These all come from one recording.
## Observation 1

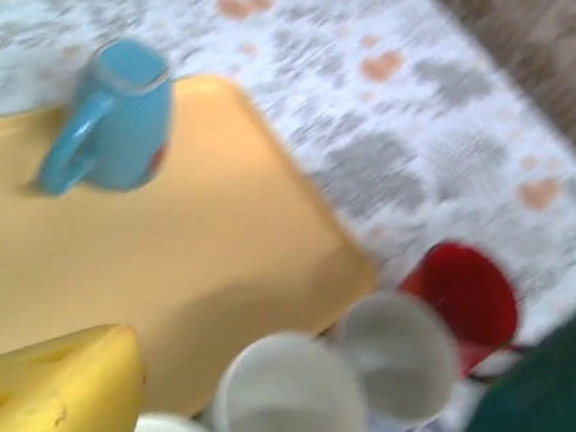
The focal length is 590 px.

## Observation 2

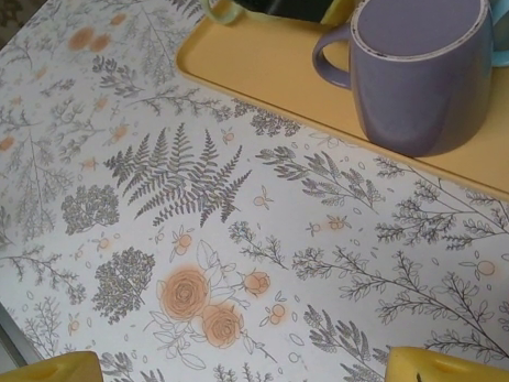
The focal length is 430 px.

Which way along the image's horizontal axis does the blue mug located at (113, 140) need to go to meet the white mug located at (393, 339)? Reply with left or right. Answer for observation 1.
right
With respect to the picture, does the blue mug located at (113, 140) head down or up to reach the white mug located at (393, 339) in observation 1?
down
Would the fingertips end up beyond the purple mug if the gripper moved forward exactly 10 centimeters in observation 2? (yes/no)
No.
